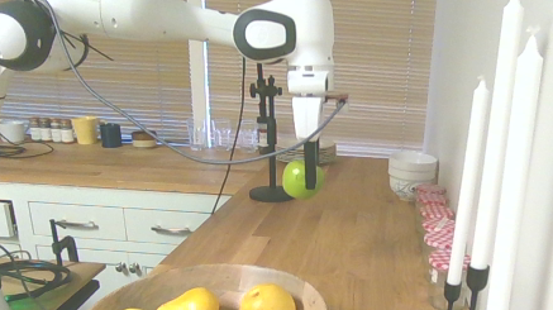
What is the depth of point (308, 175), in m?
0.920
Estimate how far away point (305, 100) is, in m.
0.830
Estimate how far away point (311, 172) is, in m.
0.917
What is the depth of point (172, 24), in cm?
88.3
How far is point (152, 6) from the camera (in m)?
0.826
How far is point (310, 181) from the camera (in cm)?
92.5
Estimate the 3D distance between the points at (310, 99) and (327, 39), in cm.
11.6
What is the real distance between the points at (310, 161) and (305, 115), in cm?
10.3
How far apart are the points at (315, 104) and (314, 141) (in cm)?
7.8
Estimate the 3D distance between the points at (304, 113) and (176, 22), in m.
0.302
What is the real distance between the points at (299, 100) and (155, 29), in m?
0.282
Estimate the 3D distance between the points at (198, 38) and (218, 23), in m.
0.048
